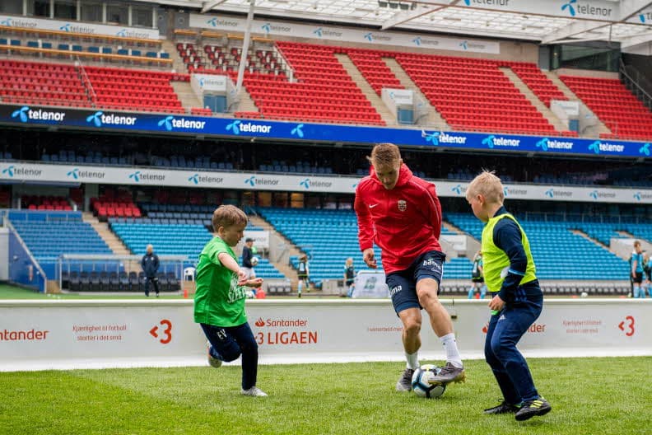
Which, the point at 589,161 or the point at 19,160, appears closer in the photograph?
the point at 19,160

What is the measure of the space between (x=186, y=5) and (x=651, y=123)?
26090 millimetres

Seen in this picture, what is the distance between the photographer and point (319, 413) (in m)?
6.45

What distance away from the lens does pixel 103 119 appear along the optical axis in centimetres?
3497

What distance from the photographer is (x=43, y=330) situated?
977 centimetres

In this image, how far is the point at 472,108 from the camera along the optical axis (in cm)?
4416

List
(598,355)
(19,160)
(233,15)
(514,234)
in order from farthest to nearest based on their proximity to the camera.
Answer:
(233,15) > (19,160) > (598,355) > (514,234)

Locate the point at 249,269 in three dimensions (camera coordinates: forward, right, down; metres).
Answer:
(23.19, -2.09, 1.42)

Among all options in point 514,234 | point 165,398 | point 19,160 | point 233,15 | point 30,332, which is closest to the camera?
point 514,234

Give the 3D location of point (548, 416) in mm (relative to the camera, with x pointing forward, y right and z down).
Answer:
(6348, 1658, 1480)

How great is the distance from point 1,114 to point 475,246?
20875 millimetres

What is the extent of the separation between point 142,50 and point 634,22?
22.9 metres

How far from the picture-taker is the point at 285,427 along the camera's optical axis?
19.3 ft

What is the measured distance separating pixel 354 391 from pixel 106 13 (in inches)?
1473

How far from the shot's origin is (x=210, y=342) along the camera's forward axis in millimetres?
7441

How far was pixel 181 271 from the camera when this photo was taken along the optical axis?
3092 centimetres

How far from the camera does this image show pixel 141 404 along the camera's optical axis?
6844 millimetres

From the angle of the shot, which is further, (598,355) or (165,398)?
(598,355)

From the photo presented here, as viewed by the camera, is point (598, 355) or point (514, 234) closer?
point (514, 234)

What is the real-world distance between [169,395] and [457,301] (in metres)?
5.15

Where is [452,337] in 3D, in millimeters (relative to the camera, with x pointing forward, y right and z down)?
(7066, 1047, 993)

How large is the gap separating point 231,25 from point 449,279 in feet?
61.7

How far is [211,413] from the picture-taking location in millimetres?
6418
